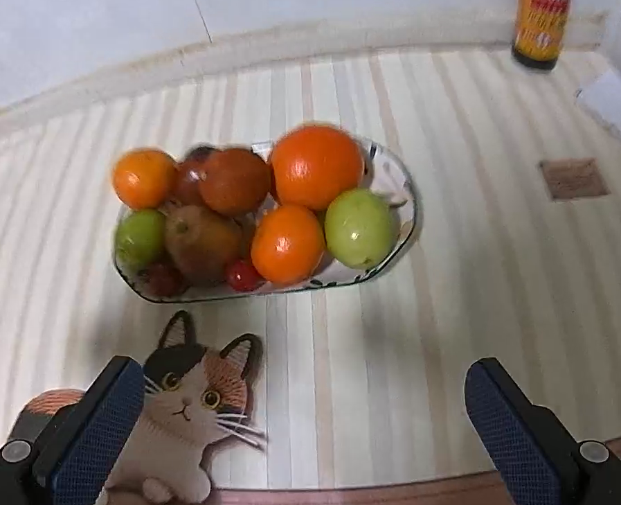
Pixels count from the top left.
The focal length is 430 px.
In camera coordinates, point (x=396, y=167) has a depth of 375 mm.
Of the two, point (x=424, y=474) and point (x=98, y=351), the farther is point (x=98, y=351).
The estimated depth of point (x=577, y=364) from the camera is 292 mm.
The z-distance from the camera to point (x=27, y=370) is 356 mm.
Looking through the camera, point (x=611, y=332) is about 297 mm away.
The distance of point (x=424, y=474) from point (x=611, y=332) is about 199 mm.
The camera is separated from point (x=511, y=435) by 87 mm.
